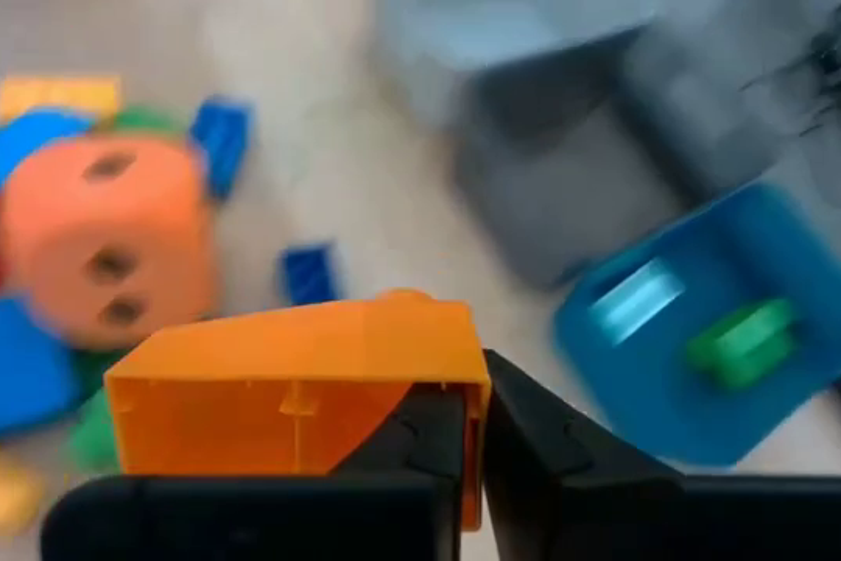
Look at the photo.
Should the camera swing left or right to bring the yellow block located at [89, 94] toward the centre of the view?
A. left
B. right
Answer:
A
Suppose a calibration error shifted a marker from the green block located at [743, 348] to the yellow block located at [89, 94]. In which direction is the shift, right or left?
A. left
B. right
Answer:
A
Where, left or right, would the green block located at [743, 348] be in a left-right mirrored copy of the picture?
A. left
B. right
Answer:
A
